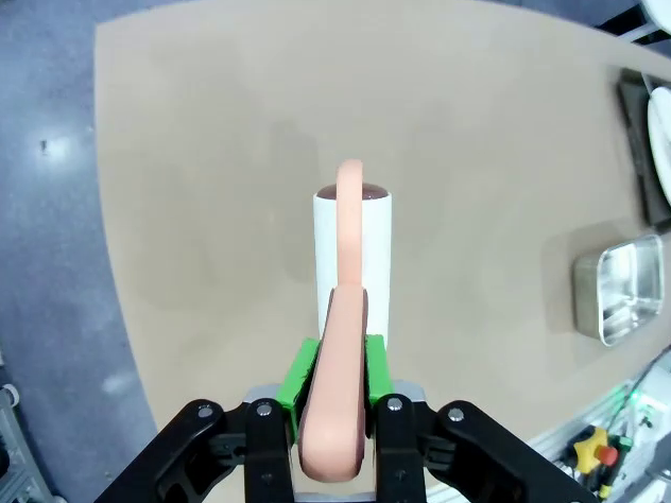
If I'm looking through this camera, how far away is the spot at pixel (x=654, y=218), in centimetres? 49.9
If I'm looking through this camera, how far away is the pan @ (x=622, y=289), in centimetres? 47.5
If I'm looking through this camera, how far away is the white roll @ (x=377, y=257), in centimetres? 20.0
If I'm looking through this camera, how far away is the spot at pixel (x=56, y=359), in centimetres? 96.5
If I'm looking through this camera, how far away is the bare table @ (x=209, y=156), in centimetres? 33.8
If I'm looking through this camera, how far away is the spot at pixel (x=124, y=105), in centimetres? 31.7
